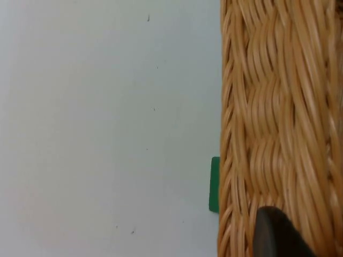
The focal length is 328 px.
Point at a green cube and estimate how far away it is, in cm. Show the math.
Location: (214, 185)
Opposite edges: (213, 212), (214, 156)
Size in the image = √((214 − 213)² + (212 − 156)²) = 56 px
Real size ≈ 5.2 cm
Depth = focal length × real size ÷ size in the image = 328 × 5.2 ÷ 56 = 30.5 cm
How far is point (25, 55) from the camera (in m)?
0.242
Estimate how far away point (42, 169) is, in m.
0.241
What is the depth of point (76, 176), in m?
0.253
